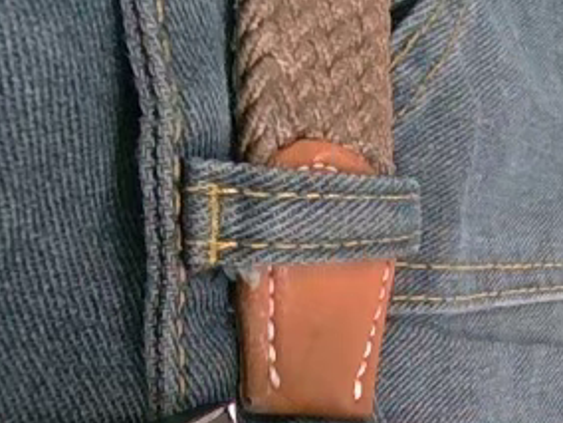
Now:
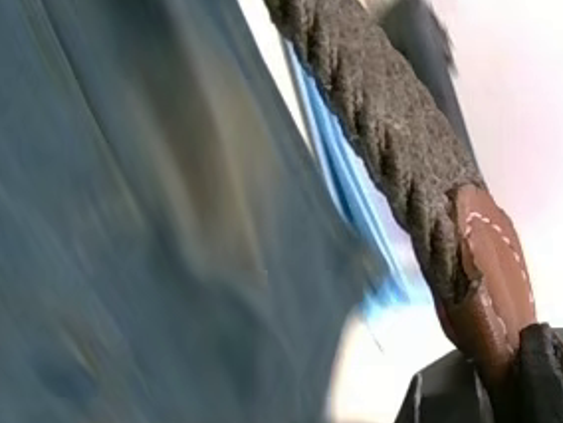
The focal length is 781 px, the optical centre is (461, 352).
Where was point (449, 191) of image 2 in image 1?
moved
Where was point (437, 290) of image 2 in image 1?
moved
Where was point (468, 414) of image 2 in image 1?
on the gripper
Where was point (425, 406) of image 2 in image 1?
on the gripper
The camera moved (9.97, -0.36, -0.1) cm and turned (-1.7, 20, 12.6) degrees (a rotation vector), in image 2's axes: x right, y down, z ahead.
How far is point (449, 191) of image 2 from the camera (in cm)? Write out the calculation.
Same point in image 1: it moved, so can't triangulate
Depth ≈ 8.8 cm
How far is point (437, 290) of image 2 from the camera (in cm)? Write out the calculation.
Same point in image 1: it moved, so can't triangulate
Depth ≈ 8.6 cm
